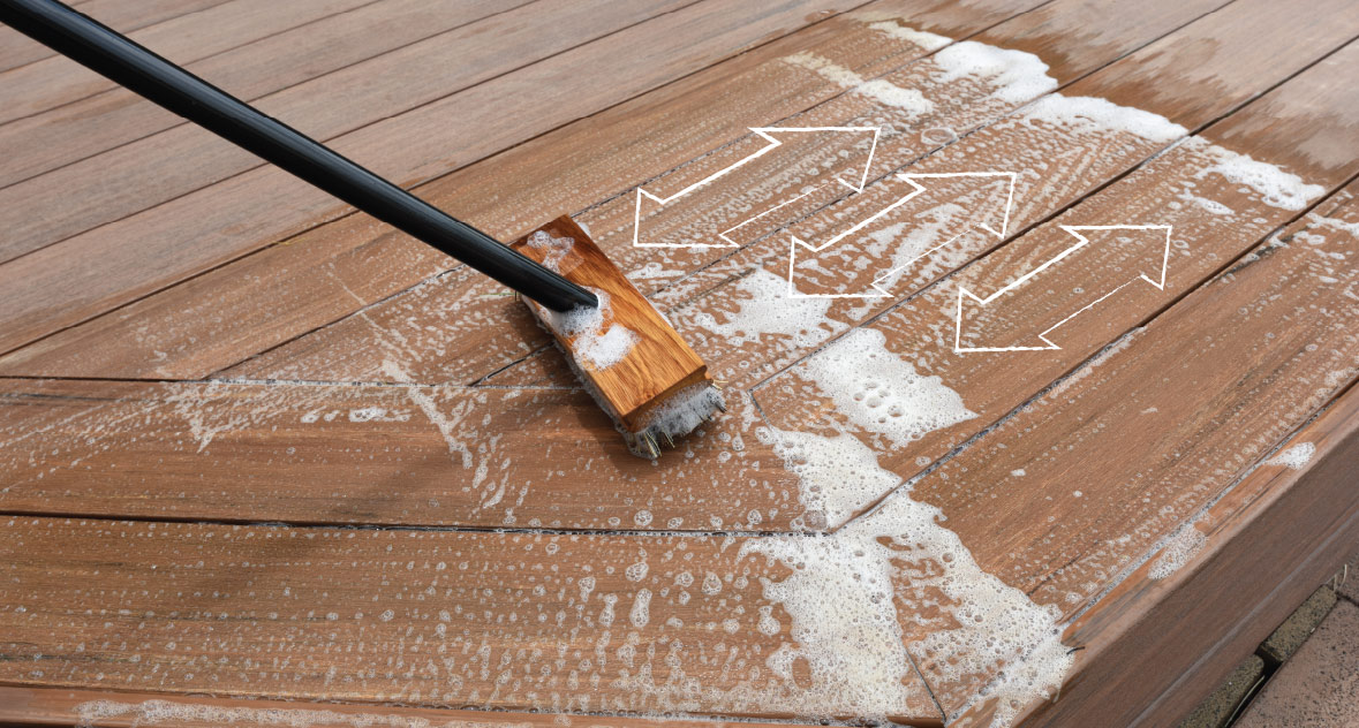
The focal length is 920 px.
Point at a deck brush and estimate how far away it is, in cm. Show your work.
Pixel: (621, 343)
Edge pixels: (540, 229), (686, 433)
Apparent span = √((686 − 540)² + (433 − 229)²) = 251 px
Physical span ≈ 22.0 cm
Distance from the camera = focal length × physical span / apparent span = 920 × 22.0 / 251 = 80.6 cm
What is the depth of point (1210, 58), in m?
1.114
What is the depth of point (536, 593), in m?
0.736
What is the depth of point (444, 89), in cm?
119.6
